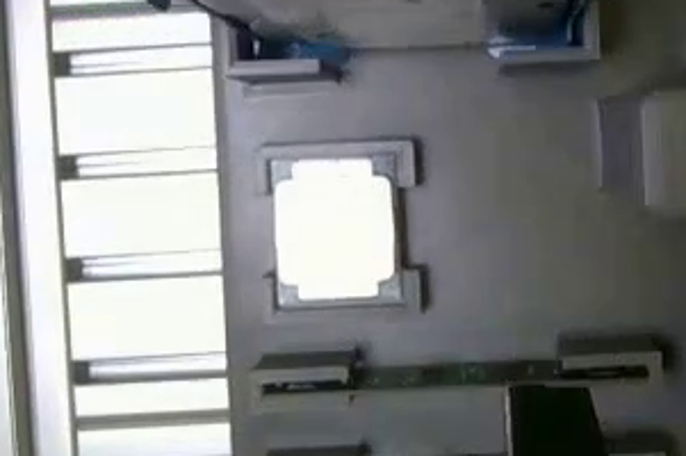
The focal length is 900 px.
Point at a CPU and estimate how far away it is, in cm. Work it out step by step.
Position in the image: (340, 224)
Edge pixels: (339, 145), (350, 306)
Size in pixels = sqrt((350 - 339)^2 + (306 - 145)^2) = 161 px
Physical size: about 5.8 cm
Depth = focal length * physical size / size in pixels = 900 * 5.8 / 161 = 32.4 cm
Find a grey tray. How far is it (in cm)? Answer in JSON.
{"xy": [664, 338], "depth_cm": 33.4}
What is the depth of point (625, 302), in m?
0.34
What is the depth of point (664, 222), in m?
0.34
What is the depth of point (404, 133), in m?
0.34
